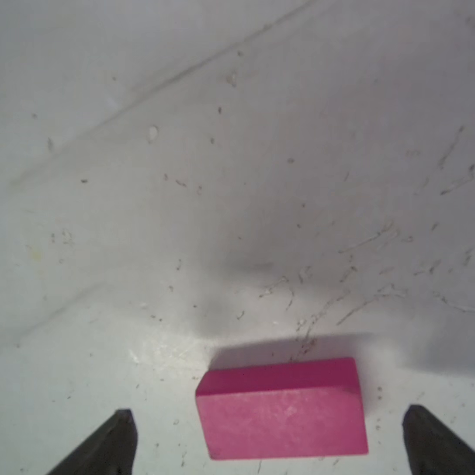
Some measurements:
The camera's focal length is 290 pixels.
(1) tcp to the magenta block near column 282, row 410 along the approach axis, how far
Roughly is fine.
Solution: 1 cm
(2) Are the gripper and the magenta block near column 282, row 410 aligned to within 2 cm?
Solution: yes
